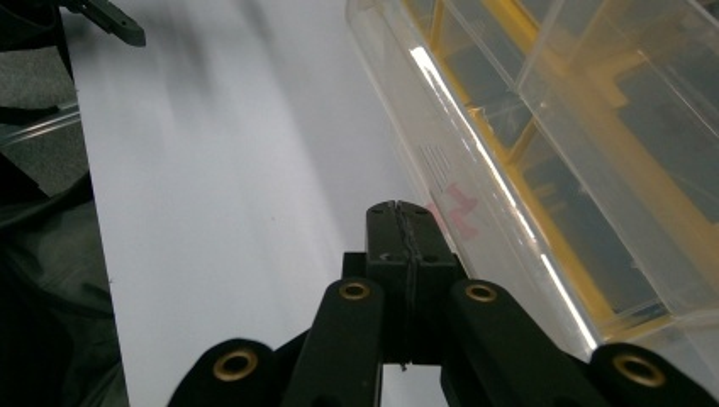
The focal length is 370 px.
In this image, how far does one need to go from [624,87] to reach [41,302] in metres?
0.501

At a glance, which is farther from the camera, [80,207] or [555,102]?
[80,207]

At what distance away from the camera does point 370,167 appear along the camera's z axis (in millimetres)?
302

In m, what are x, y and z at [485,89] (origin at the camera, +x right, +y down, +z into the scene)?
(0.090, -0.081, 0.261)

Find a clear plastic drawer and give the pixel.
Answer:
(509, 170)

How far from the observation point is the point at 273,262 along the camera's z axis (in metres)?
0.274

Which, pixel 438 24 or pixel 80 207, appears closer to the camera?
pixel 438 24

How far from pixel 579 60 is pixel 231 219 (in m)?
0.250

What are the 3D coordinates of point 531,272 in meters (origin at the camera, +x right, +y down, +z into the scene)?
(0.121, 0.048, 0.259)

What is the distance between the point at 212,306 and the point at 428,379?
0.515ft

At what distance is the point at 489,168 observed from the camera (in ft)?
0.908

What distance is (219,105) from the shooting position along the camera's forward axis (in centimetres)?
33.9

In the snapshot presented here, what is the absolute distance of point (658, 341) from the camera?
186 millimetres

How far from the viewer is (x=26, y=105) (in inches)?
44.37

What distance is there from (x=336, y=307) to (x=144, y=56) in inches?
15.90

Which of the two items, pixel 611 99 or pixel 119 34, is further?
pixel 119 34

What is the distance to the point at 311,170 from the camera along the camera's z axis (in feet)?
0.998

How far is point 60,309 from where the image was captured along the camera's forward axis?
0.368 meters
